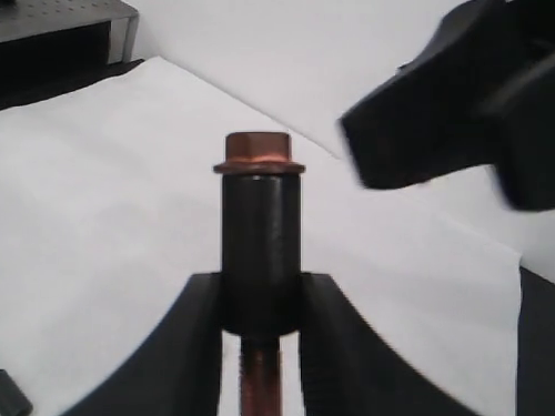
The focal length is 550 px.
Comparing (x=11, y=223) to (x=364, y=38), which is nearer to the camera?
(x=11, y=223)

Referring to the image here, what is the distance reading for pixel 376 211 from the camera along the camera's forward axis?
0.664 meters

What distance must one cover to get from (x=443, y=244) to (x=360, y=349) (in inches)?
23.63

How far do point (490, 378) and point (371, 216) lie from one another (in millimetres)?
211

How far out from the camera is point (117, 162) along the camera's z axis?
57.1 cm

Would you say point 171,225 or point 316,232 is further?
point 316,232

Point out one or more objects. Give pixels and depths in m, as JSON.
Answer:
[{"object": "copper bolt", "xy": [258, 153], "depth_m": 0.117}, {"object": "black sleeve", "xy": [260, 246], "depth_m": 0.114}]

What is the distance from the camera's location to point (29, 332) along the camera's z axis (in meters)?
0.391

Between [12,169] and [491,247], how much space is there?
21.43 inches

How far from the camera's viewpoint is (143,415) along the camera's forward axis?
0.068 m

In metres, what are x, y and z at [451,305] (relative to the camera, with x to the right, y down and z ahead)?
(0.176, 0.098, 0.579)

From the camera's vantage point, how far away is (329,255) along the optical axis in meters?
0.572

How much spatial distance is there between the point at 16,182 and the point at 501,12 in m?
0.462

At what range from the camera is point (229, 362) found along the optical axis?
43.5 centimetres

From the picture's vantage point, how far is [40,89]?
0.631 metres

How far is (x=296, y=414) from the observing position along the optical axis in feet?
1.380

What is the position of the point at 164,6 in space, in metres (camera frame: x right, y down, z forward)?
(-0.157, -0.281, 0.741)
